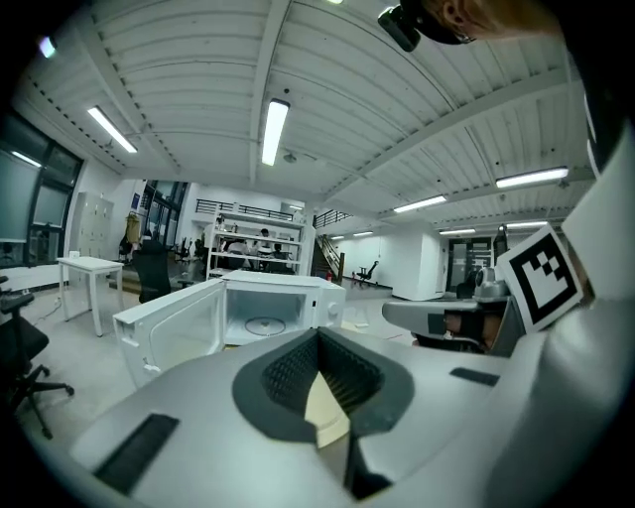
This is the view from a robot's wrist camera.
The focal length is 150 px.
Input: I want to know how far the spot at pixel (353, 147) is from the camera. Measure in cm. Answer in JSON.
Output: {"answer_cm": 204.8}
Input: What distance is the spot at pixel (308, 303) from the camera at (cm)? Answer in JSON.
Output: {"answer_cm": 52.8}
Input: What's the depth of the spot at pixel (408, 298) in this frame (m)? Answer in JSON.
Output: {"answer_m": 4.512}
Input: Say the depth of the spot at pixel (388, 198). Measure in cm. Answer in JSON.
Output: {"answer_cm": 359.5}
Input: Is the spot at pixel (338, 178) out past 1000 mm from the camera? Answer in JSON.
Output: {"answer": true}
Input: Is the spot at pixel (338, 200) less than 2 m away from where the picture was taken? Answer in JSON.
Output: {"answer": false}
